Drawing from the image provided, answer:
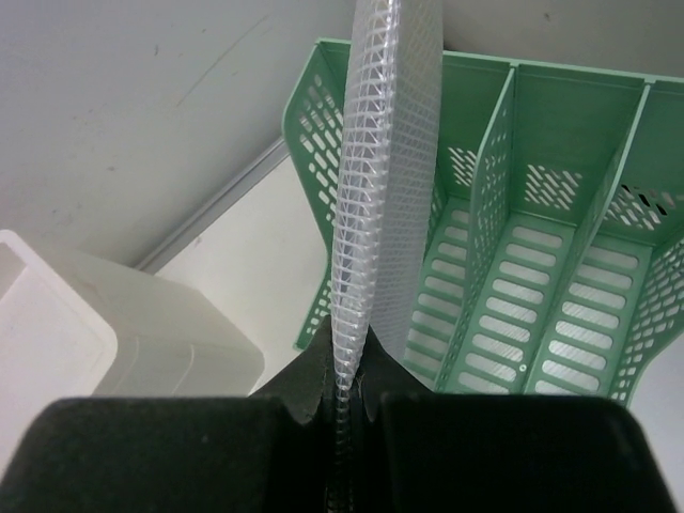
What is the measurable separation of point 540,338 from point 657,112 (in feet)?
0.889

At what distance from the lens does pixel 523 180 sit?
0.426 meters

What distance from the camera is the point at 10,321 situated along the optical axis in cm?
41.6

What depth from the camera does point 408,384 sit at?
8.6cm

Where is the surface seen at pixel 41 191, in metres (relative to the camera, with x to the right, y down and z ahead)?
(-0.410, -0.091, 0.556)

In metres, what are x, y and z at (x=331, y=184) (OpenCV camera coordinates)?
(-0.016, -0.078, 0.434)

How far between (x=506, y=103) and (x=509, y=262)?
0.837 ft

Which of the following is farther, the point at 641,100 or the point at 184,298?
the point at 184,298

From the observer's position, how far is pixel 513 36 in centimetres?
50.9

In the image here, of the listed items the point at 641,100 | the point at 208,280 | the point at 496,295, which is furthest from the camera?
the point at 208,280

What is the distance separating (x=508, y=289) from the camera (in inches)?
19.51

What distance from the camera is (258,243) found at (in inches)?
25.06

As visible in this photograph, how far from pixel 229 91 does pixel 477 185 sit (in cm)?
45.5

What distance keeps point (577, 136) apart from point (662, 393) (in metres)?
0.289

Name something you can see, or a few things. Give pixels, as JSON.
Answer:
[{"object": "clear white mesh pouch", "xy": [387, 160]}, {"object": "green mesh file rack", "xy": [556, 214]}]

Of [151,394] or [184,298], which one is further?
[184,298]

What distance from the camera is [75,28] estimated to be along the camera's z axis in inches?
17.75

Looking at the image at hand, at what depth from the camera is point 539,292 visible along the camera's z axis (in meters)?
0.484
